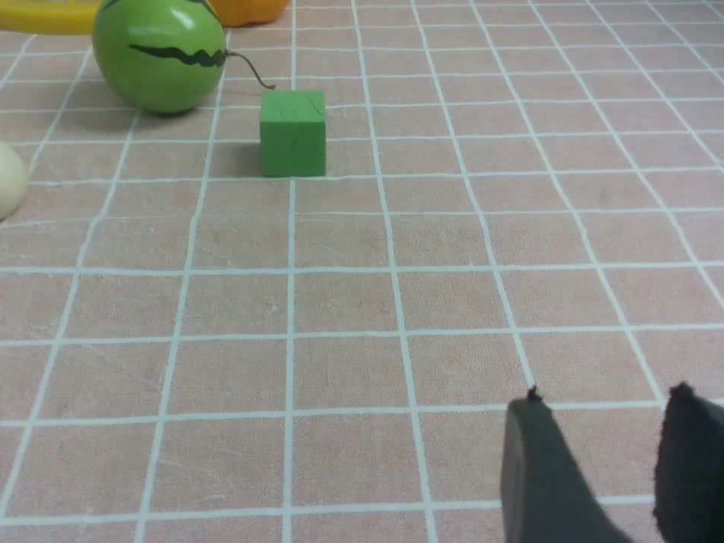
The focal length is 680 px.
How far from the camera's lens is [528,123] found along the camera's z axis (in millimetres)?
420

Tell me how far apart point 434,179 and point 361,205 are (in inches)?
1.81

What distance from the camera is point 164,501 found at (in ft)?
0.766

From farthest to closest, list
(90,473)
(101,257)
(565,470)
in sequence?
(101,257), (90,473), (565,470)

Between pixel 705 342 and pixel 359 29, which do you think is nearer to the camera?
pixel 705 342

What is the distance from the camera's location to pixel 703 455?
0.343 feet

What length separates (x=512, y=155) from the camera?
15.51 inches

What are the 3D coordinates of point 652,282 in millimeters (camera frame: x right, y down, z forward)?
(132, 5, 320)

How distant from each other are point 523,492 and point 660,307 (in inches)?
9.52

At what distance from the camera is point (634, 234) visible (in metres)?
0.345

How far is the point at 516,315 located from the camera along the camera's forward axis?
30.3cm

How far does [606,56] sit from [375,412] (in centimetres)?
34.2

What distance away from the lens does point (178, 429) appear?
255 millimetres

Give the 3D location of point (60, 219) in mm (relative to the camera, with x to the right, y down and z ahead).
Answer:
(-154, -26, 343)

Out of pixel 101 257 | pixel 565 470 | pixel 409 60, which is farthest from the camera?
pixel 409 60

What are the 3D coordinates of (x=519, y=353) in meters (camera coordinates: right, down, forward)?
(0.065, 0.034, 0.287)

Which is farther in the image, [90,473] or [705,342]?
[705,342]

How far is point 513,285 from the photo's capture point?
316 millimetres

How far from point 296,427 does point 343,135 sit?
0.674 feet

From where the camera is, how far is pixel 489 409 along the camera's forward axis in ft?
0.874

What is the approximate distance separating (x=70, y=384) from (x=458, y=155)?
239 mm

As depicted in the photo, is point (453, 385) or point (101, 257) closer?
point (453, 385)

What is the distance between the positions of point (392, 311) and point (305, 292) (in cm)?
4.1
